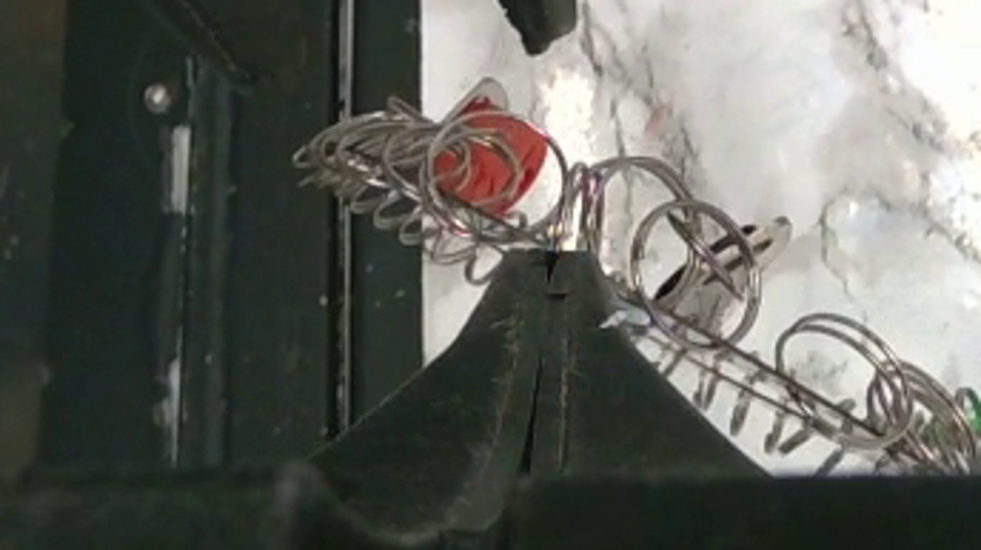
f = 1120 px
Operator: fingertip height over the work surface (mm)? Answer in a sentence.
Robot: I'd estimate 243 mm.
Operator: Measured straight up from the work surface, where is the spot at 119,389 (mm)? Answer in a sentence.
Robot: It's 0 mm up.
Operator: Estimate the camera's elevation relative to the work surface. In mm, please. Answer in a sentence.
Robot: The camera is at 387 mm.
